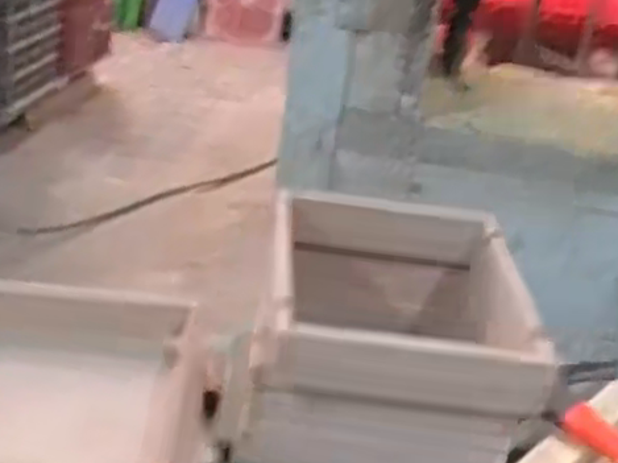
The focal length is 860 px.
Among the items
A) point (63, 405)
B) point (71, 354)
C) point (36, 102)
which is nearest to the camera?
point (63, 405)

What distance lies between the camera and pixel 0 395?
65.0cm

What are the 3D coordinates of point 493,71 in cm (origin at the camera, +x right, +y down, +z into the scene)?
(33.3, -28.8, 153.6)

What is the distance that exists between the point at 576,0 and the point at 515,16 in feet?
0.489

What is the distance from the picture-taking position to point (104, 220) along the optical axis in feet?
6.710

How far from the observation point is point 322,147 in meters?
1.274

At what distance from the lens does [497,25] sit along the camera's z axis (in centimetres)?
217.8

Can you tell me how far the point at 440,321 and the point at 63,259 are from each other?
4.505 ft

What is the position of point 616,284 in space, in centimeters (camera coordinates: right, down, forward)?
(46.0, 7.9, 127.5)

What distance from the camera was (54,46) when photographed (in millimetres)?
2725

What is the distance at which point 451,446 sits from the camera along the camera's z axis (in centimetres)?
61.4

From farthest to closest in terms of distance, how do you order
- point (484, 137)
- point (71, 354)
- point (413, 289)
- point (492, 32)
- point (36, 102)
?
point (36, 102) > point (492, 32) > point (484, 137) > point (413, 289) > point (71, 354)

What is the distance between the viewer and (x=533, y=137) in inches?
50.61

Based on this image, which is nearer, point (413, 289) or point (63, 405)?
point (63, 405)

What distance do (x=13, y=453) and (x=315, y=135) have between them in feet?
2.599

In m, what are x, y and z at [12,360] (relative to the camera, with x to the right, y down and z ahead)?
(-0.239, 0.104, 0.695)

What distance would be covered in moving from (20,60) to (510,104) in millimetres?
1708

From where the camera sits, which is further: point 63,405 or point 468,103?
point 468,103

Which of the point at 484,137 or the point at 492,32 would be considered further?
the point at 492,32

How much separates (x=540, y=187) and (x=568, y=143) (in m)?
0.099

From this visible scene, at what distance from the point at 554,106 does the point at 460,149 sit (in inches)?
9.88

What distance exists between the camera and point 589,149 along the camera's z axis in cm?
128.2

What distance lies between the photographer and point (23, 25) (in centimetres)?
255.0
